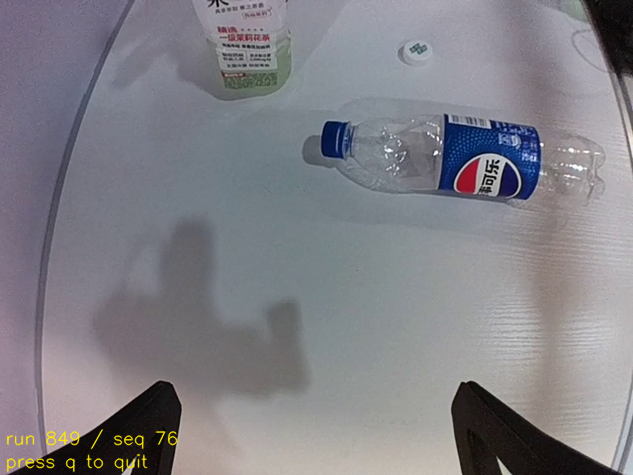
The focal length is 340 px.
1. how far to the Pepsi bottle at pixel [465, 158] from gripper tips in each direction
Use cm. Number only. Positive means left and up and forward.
-10.7, 4.2, 16.0
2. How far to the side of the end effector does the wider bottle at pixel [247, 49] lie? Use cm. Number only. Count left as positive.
6.0
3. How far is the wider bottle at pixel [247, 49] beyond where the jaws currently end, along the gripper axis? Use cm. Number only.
24.7
